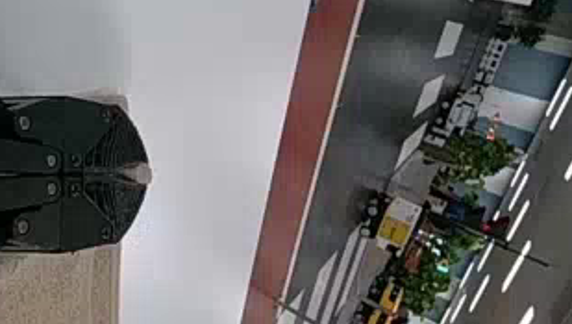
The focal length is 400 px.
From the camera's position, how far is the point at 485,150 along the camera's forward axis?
8.694m

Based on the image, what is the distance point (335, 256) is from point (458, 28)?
4651 mm

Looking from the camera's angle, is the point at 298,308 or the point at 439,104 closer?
the point at 298,308

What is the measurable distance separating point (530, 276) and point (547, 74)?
8.948 m

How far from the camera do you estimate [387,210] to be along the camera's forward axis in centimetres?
563.4

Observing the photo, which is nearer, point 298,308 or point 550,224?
point 298,308

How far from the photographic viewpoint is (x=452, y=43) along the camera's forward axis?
7078 millimetres

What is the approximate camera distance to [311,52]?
7.806ft

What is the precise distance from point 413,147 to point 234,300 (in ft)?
25.155

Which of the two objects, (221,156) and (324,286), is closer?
(221,156)

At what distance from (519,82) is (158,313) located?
15726 millimetres

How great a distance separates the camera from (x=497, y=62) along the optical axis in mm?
13487

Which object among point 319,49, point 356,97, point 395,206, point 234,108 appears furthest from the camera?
point 395,206

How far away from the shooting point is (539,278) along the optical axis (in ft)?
21.179

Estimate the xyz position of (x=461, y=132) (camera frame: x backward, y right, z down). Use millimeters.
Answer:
(-9008, 3917, -657)

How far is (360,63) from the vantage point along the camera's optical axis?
3246 mm

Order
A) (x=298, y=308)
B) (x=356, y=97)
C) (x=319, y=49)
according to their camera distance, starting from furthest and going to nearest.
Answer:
(x=298, y=308) → (x=356, y=97) → (x=319, y=49)

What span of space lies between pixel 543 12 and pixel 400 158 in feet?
30.953

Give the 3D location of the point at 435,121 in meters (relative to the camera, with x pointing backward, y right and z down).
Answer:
(-9.050, 3.351, -0.908)

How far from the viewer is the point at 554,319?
16.194 feet

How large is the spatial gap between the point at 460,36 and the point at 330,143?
545.9cm

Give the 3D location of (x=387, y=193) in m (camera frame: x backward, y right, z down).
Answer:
(-6.475, 1.634, 0.511)

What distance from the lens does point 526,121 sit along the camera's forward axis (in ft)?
44.914
